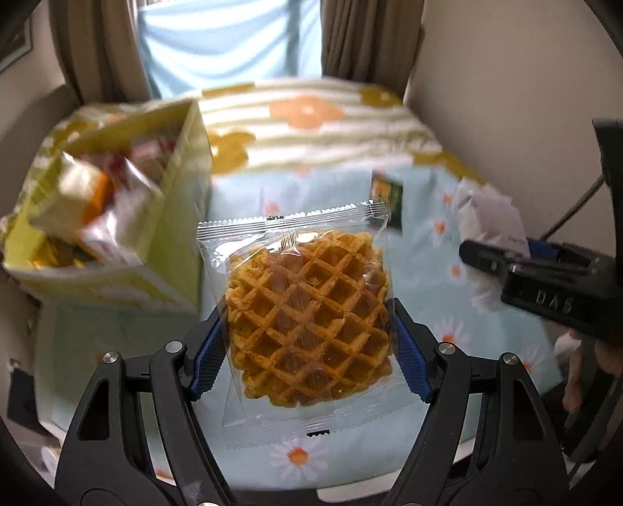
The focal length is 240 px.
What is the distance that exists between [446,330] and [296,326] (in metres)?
0.243

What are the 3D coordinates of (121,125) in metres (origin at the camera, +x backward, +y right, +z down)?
(-0.267, -0.308, -0.186)

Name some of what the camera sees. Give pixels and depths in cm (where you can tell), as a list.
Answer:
- clear-wrapped waffle (307, 319)
- yellow-green snack box (175, 218)
- daisy-print bedsheet (343, 187): 39.5 cm

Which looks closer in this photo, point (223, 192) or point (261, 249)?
point (261, 249)

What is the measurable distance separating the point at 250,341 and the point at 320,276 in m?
0.040

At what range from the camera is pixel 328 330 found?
92 mm

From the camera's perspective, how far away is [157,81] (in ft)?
3.296

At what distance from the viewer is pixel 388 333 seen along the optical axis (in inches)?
3.85

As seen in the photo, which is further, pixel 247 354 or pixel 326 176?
pixel 326 176

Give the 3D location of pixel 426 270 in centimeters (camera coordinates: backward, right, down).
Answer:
(-29.6, 15.7, 4.2)

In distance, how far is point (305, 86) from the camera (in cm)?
103.6

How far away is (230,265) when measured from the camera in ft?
0.354

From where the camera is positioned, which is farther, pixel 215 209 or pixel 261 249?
pixel 215 209

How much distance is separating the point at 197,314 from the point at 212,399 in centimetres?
10.2

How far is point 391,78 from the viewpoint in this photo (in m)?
1.068

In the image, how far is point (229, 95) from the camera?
37.45 inches

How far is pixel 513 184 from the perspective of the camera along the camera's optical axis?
515 mm

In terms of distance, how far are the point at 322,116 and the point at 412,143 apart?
37.8 centimetres
